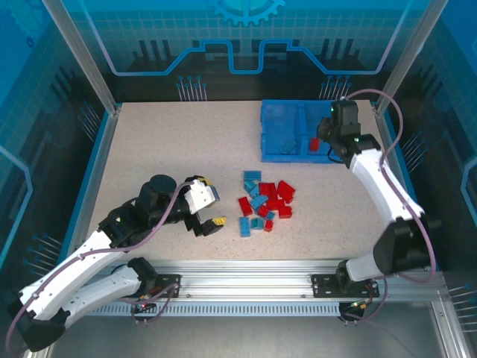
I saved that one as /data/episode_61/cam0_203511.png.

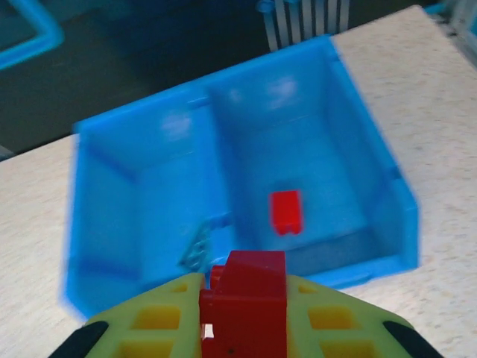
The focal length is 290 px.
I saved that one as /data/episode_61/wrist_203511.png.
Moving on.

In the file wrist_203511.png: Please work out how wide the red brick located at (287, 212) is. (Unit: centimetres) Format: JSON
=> {"estimate_cm": 3.3}
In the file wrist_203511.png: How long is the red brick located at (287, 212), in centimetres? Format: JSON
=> {"estimate_cm": 4.7}
